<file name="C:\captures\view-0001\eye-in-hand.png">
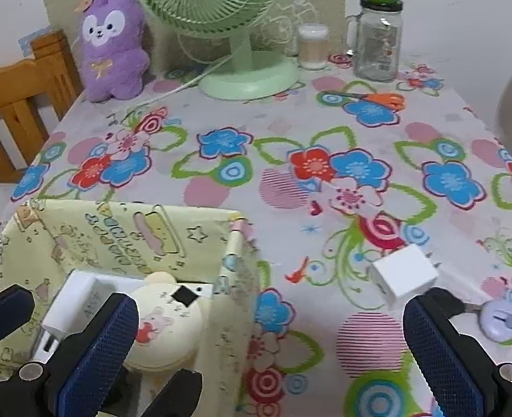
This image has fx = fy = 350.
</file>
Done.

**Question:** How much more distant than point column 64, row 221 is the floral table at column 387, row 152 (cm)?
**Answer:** 15.0

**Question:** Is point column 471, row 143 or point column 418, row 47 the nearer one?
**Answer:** point column 471, row 143

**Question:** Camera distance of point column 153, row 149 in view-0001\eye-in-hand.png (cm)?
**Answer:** 44.7

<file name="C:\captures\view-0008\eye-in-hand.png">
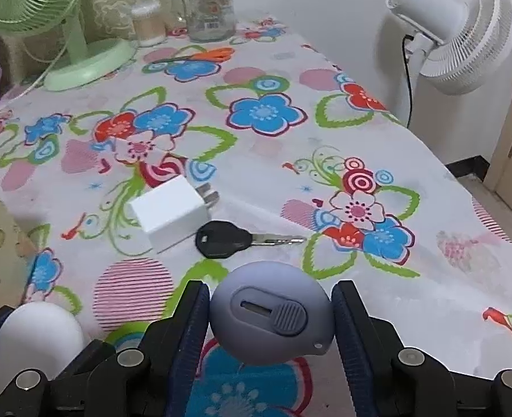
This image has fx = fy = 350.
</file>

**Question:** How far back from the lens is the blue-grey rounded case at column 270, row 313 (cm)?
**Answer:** 11.3

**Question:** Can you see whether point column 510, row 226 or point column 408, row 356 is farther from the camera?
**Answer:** point column 510, row 226

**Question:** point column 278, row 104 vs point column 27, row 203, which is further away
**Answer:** point column 278, row 104

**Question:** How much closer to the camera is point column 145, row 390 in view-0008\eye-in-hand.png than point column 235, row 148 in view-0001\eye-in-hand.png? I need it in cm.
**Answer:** 36.6

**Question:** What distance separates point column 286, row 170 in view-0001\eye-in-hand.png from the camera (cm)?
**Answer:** 39.4

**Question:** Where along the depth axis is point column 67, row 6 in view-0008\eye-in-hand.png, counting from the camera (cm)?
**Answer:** 37.8

